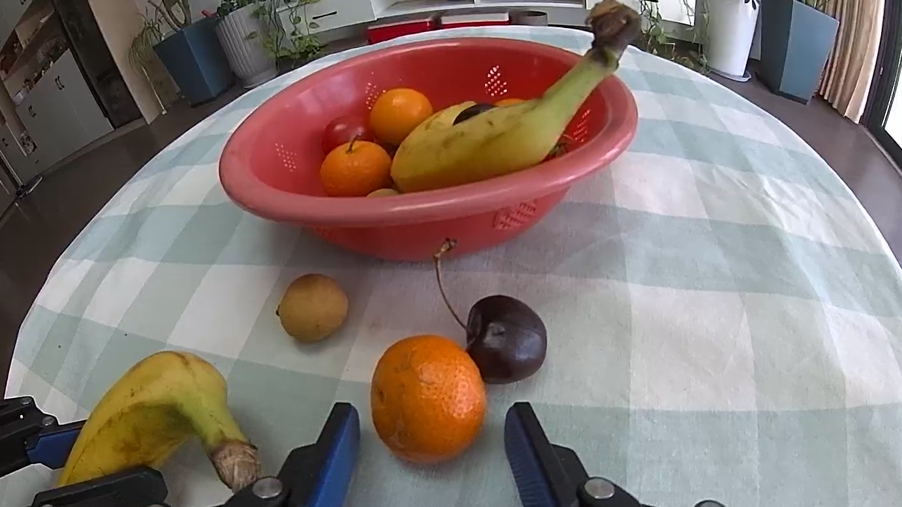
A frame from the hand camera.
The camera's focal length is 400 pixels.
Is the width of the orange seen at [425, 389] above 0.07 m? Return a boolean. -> False
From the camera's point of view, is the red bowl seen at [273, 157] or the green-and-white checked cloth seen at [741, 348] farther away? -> The red bowl
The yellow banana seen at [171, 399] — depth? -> 0.106 m
